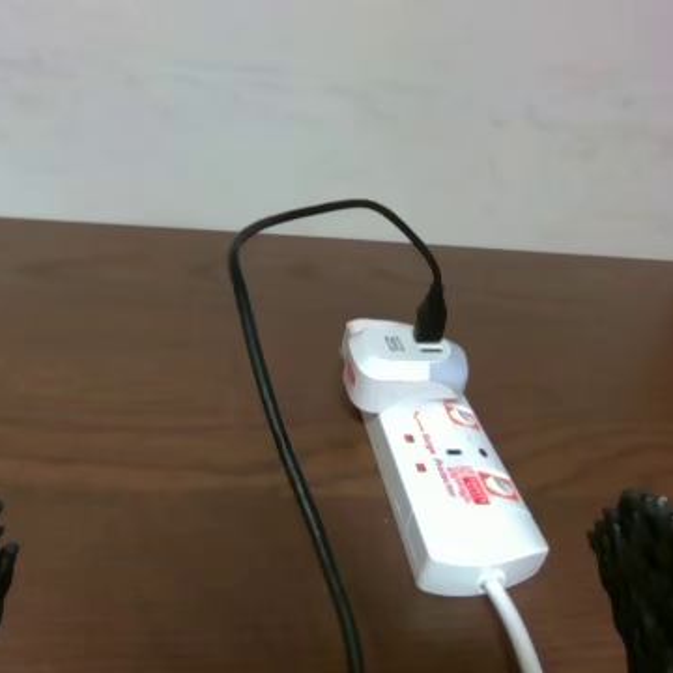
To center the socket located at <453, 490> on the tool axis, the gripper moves 3in right and 5in down.
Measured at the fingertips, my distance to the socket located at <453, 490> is 9in.
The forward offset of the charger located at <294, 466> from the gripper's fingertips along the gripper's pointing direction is 8in.
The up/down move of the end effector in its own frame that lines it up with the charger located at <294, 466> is 6in down.
